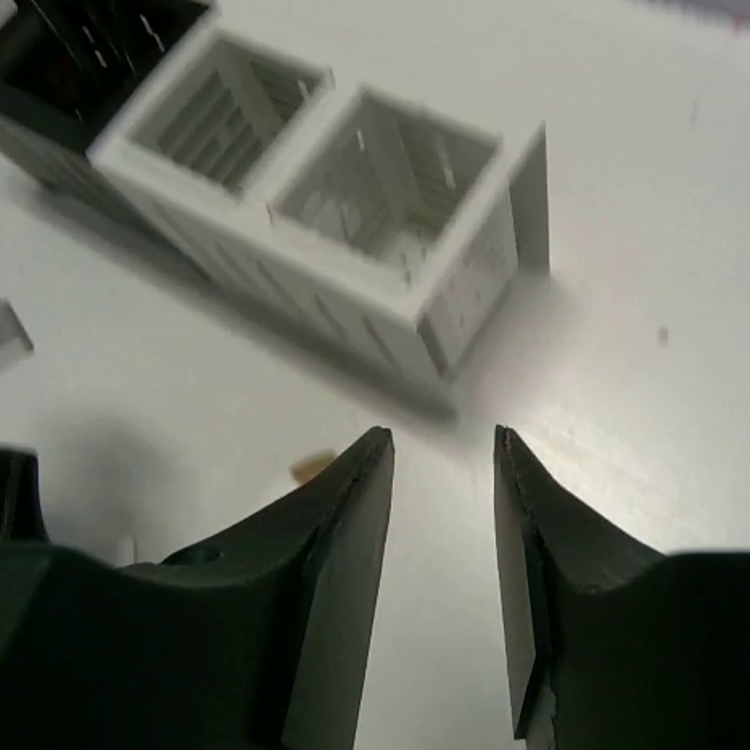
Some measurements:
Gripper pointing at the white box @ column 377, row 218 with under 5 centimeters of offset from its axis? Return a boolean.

False

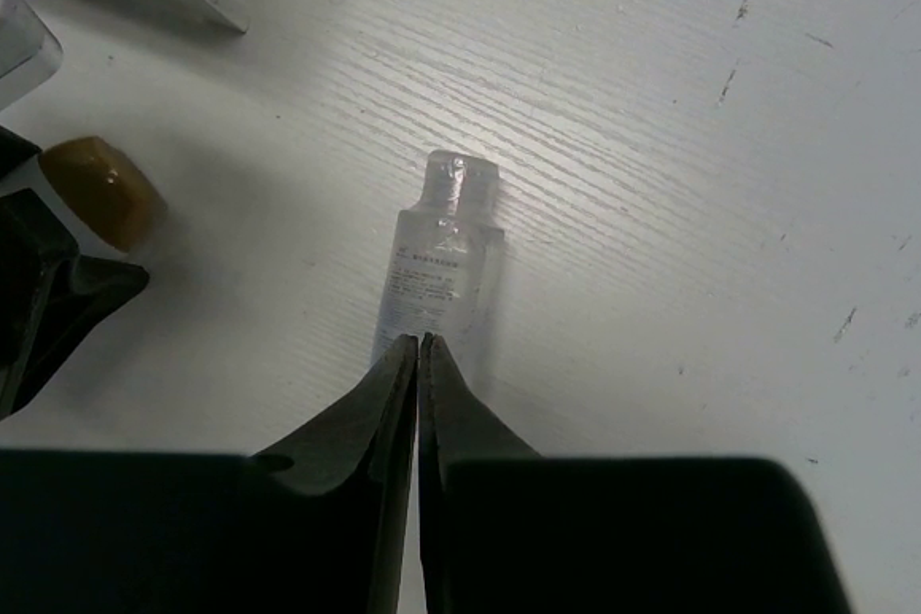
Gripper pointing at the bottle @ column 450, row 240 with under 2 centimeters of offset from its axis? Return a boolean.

False

